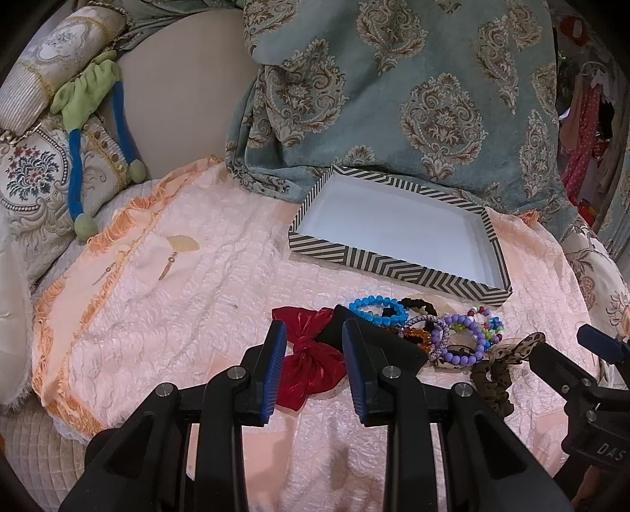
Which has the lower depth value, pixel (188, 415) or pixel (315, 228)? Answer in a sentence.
Pixel (188, 415) is in front.
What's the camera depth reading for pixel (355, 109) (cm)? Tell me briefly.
Looks like 42.3 cm.
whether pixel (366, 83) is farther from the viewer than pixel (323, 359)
Yes.
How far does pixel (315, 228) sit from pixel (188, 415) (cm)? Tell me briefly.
Around 32.8 cm.
